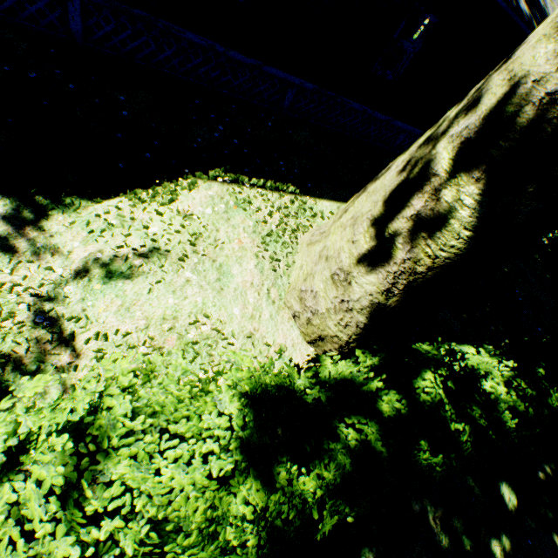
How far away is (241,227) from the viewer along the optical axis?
464 cm

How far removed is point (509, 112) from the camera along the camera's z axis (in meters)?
2.48

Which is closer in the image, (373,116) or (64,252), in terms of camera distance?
(64,252)

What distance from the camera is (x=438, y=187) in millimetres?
2967

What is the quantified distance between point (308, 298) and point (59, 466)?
10.2 ft

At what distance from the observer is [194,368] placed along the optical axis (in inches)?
126

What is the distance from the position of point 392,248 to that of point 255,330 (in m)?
2.03

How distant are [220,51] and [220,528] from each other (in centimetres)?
841

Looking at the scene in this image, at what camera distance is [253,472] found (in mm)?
1845

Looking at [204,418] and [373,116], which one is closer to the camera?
[204,418]

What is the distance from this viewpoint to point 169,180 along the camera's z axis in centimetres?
464

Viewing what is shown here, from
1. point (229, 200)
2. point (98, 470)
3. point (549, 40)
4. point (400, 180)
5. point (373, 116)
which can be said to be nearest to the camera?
point (98, 470)

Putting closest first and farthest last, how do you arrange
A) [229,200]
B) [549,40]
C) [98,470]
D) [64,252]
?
[98,470]
[549,40]
[64,252]
[229,200]

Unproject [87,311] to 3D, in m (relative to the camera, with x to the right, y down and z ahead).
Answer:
(-2.28, 0.39, 3.32)

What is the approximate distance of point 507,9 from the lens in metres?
6.34

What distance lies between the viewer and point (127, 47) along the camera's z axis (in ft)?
20.2

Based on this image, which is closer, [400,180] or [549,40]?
[549,40]

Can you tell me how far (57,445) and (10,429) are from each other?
26 centimetres

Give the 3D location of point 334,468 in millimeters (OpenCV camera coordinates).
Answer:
(405, 1389, 2043)

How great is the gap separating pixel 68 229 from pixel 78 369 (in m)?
1.97

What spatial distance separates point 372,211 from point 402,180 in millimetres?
484

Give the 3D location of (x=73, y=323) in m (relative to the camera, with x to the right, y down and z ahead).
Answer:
(-2.39, 0.52, 3.25)

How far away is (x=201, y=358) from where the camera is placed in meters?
3.26
